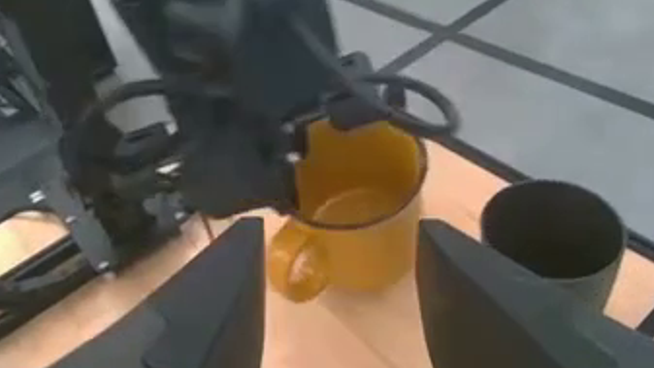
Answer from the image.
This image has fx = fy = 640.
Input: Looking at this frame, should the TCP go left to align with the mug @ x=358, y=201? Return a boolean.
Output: false
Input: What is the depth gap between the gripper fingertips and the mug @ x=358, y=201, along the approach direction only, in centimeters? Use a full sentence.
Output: Moving straight along its axis, the tool tip reaches the level of the mug @ x=358, y=201 after 39.1 centimeters.
